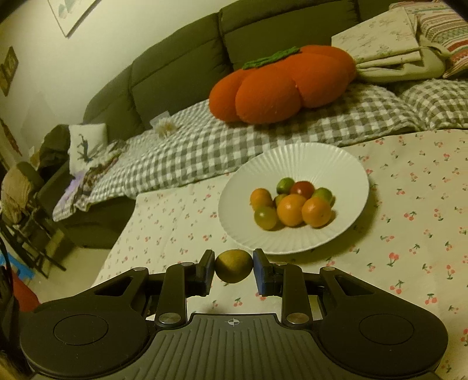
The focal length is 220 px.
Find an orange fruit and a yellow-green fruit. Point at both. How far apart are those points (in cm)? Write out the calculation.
Orange fruit: pixel (288, 210), depth ≈ 25.9 cm
Yellow-green fruit: pixel (234, 264), depth ≈ 12.2 cm
Difference across the image ≈ 7.0 cm
Depth difference = 25.9 − 12.2 = 13.7 cm
Straight-line distance = √(difference across the image² + depth difference²) = √(7.0² + 13.7²) = 15.4 cm
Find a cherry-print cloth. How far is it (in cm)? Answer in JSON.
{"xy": [407, 244], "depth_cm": 18.9}
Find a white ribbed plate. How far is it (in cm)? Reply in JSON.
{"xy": [329, 167], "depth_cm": 30.6}
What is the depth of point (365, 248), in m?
0.22
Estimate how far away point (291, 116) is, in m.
0.38
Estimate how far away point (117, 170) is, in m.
0.71
